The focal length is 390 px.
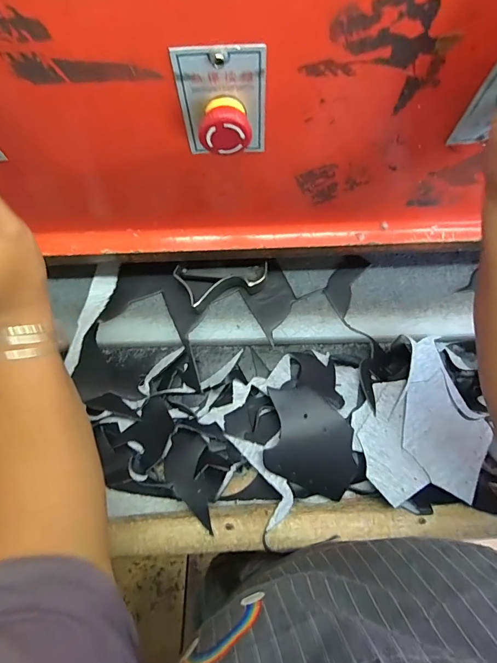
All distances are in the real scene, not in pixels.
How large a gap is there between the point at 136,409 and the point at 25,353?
0.727ft

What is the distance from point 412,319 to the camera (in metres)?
0.492

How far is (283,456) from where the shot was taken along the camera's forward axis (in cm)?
43.8

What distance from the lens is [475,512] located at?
1.340 feet

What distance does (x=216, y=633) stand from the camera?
0.243 m

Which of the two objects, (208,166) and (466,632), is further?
(208,166)

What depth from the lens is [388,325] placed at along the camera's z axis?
48.6 cm

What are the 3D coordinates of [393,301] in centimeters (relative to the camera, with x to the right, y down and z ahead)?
(18.3, -3.8, 49.8)

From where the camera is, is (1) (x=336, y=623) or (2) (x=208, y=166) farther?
(2) (x=208, y=166)

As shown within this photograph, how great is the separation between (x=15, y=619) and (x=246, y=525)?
0.755 ft

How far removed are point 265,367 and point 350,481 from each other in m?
0.168

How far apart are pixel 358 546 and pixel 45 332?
28.9 cm

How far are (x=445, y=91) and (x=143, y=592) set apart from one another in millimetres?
1362

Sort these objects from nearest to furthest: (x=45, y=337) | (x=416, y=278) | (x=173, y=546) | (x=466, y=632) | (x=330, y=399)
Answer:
1. (x=466, y=632)
2. (x=45, y=337)
3. (x=173, y=546)
4. (x=330, y=399)
5. (x=416, y=278)

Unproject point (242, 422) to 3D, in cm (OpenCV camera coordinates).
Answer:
(-0.7, 10.9, 47.2)

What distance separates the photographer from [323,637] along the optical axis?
0.213m

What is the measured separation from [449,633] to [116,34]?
39.1 cm

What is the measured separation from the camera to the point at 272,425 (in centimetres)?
46.8

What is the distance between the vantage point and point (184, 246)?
444 mm

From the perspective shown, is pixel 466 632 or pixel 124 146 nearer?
pixel 466 632

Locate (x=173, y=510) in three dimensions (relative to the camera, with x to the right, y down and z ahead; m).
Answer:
(-0.084, 0.200, 0.437)

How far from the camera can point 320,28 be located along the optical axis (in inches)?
9.26

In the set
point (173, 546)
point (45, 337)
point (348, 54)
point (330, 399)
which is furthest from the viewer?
point (330, 399)
